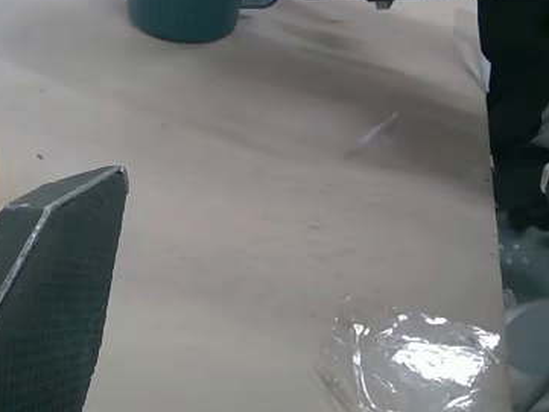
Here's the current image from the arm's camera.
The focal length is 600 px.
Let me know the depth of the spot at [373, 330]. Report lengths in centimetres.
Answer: Approximately 23.6 centimetres
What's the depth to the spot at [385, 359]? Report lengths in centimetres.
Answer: Approximately 22.7 centimetres
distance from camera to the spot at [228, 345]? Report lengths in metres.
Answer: Approximately 0.220 metres
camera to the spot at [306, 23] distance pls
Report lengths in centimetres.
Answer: Approximately 41.8 centimetres
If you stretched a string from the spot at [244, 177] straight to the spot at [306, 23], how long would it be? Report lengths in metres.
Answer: Approximately 0.178 metres
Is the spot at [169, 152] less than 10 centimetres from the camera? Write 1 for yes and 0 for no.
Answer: 0
